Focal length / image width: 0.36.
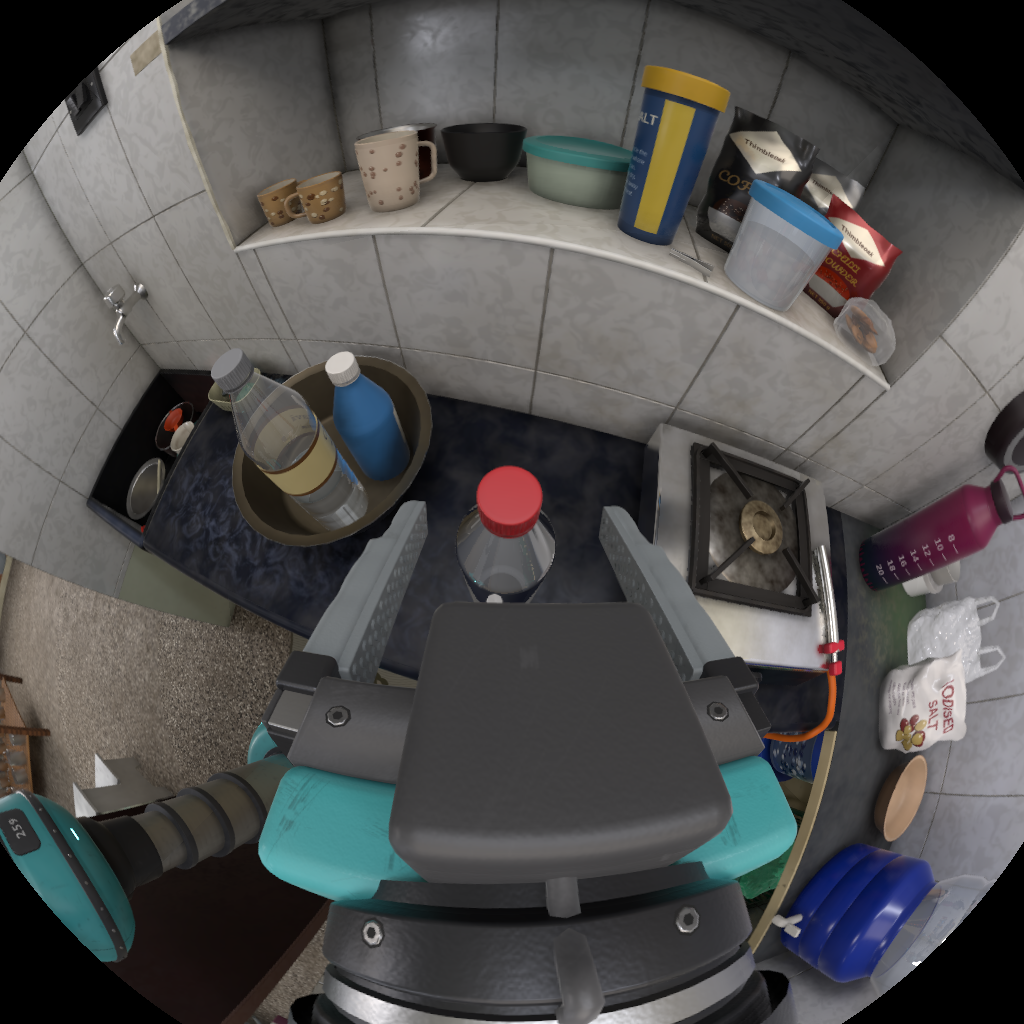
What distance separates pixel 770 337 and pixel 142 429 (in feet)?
4.271

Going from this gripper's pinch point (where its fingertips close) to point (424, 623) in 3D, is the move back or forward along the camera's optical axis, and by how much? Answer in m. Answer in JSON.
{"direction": "forward", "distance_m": 0.263}

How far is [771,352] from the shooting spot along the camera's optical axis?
0.319 m

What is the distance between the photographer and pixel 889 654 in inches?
16.19

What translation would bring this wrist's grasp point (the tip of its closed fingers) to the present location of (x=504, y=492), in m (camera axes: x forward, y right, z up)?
(0.013, -0.005, 0.013)

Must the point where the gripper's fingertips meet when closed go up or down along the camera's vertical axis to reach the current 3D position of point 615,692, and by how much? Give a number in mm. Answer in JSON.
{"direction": "down", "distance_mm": 16}

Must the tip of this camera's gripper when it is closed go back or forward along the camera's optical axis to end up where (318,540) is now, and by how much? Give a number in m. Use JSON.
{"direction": "forward", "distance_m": 0.206}

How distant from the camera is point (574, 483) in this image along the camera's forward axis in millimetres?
514

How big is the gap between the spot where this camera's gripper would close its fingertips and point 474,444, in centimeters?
38.1

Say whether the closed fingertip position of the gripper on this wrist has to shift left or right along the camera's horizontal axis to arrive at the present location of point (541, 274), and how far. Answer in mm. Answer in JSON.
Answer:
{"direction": "right", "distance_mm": 30}

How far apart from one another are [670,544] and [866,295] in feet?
1.425

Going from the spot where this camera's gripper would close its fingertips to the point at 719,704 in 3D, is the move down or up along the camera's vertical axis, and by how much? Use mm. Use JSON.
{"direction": "down", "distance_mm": 32}

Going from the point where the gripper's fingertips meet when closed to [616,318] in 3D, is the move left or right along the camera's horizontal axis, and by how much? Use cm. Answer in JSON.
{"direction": "right", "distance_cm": 11.5}

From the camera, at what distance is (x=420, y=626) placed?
43.0 centimetres

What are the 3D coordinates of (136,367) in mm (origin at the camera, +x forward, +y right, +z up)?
(532, -966, 372)

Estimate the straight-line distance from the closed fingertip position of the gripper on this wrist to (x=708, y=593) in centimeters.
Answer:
30.3

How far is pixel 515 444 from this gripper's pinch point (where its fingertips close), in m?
0.380

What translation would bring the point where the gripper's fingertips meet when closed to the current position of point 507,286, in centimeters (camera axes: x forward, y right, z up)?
(18.4, -0.6, 25.2)

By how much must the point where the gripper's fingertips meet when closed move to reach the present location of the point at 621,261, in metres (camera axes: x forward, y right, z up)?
(0.119, 0.105, 0.247)

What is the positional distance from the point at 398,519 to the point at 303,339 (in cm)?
53.5
